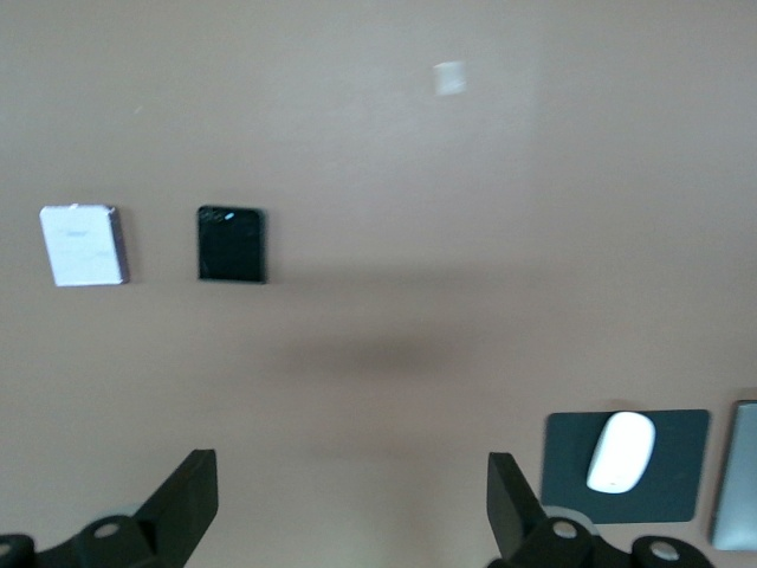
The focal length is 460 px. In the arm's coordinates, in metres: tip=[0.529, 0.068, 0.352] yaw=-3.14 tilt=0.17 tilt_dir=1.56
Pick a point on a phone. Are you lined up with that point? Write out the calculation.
Phone: at (230, 231)
Spot straight below the gripper: (373, 261)
Error right in the picture: about -0.154 m
Error up in the picture: about 0.037 m
Picture right, in the arm's axes = (cos(yaw), sin(yaw)) = (cos(-3.14), sin(-3.14)) = (-1.000, -0.002)
Picture up, in the arm's axes = (-sin(yaw), cos(yaw)) = (0.002, -1.000)
Move = error right * picture right + error up * picture up = -0.154 * (-1.000, -0.002) + 0.037 * (0.002, -1.000) = (0.154, -0.037) m
Target = tip + move = (0.529, 0.068) + (0.154, -0.037) = (0.683, 0.031) m
Length of the move = sqrt(0.154^2 + (-0.037)^2) = 0.158 m
Lined up (within 0.02 m)? 0.158 >= 0.02, so no
